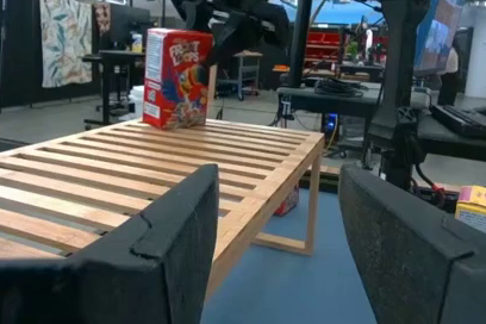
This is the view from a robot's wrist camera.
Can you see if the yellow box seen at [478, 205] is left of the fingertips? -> No.
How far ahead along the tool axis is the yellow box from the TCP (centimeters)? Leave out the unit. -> 25
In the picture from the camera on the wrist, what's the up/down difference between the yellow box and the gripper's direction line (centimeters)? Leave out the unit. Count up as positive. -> -18
